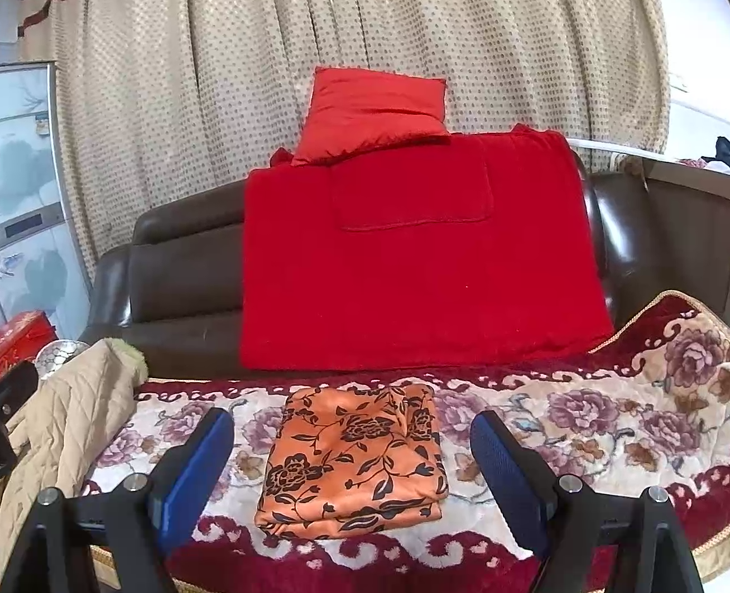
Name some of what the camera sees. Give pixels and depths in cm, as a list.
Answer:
- brown sofa (185, 279): 87.4 cm
- beige quilted jacket (63, 425): 44.6 cm
- orange floral cloth (353, 465): 37.8 cm
- red throw (413, 258): 77.2 cm
- floral blanket (621, 425): 42.2 cm

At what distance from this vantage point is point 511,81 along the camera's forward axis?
0.884 m

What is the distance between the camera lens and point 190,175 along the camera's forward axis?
1.037m

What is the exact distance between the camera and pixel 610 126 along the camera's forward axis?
876 mm

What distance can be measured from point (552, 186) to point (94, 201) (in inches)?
63.11

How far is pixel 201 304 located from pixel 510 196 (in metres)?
0.844

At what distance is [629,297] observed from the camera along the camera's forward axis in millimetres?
696

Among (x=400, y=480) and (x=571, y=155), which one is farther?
(x=571, y=155)

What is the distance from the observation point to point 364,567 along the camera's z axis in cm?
30.8

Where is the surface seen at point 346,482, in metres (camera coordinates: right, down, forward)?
(-0.020, 0.213, 0.355)

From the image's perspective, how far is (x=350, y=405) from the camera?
0.539 meters

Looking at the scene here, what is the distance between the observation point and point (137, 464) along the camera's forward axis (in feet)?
1.589

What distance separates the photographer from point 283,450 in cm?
43.5

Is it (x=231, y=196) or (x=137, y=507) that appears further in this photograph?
(x=231, y=196)

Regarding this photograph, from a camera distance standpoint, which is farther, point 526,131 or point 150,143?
point 150,143

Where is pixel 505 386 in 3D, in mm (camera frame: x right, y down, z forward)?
(266, 165, 594)

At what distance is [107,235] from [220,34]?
905 millimetres

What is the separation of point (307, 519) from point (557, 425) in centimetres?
40.2
